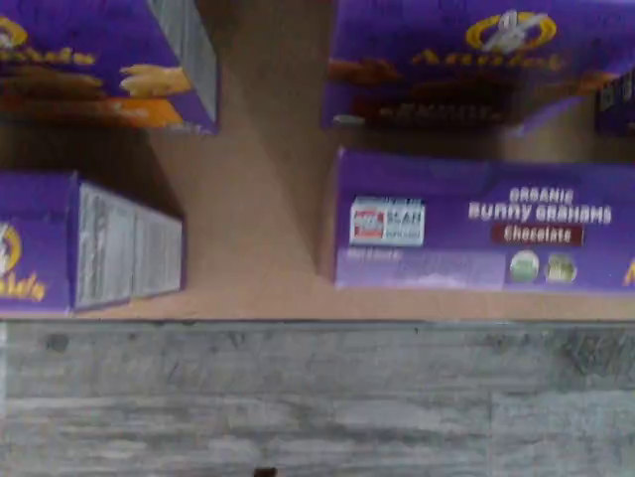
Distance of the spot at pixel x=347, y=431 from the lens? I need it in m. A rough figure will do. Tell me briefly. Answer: Depth: 0.47 m.
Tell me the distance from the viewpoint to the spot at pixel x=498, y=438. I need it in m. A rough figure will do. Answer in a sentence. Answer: It's about 0.47 m away.
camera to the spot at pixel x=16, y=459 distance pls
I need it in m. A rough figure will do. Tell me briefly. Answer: 0.45 m.
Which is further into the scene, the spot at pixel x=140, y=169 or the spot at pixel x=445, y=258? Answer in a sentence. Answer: The spot at pixel x=140, y=169, it's more distant.
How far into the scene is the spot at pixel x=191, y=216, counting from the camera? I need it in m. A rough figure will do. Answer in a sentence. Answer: Its depth is about 0.40 m.
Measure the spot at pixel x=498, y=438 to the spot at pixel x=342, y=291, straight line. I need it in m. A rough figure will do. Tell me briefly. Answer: 0.19 m
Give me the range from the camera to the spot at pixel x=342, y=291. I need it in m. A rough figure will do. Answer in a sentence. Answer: It's 0.40 m away.
